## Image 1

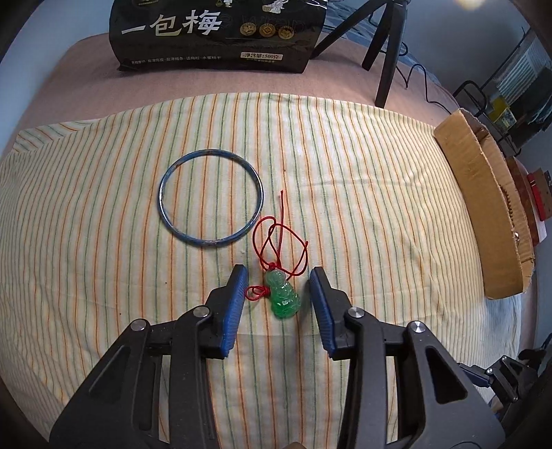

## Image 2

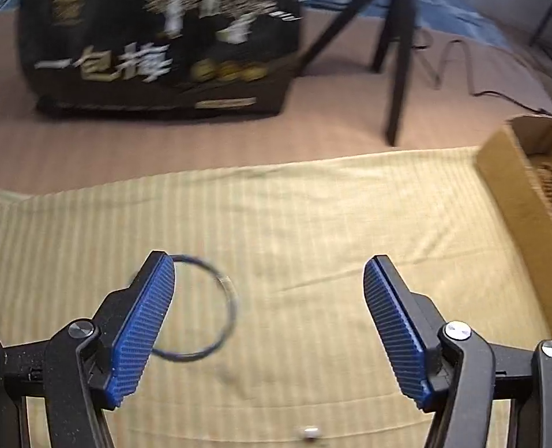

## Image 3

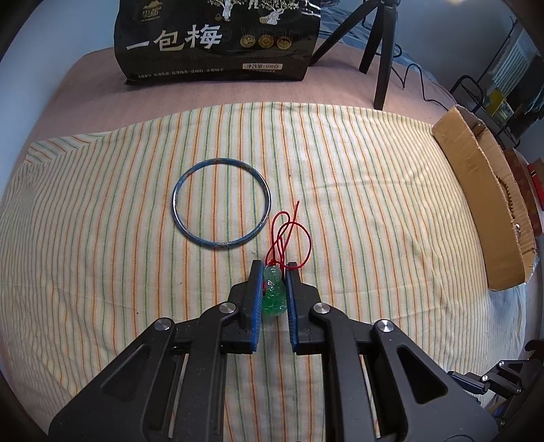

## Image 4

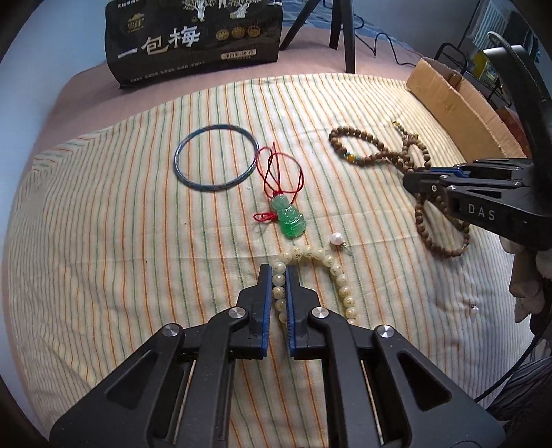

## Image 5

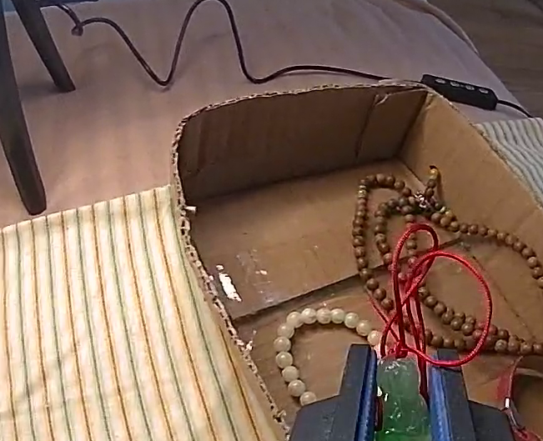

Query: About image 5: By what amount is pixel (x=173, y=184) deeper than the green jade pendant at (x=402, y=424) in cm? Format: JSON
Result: {"value_cm": 11.0}
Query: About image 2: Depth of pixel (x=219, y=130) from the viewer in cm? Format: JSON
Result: {"value_cm": 29.6}
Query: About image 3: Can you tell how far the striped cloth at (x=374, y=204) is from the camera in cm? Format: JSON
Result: {"value_cm": 16.1}
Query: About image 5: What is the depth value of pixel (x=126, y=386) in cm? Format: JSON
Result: {"value_cm": 22.5}
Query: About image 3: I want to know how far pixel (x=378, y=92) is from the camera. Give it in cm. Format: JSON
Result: {"value_cm": 22.4}
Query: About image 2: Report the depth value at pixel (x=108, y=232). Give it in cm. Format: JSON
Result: {"value_cm": 22.8}
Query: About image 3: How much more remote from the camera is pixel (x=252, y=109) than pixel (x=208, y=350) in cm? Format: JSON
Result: {"value_cm": 13.0}
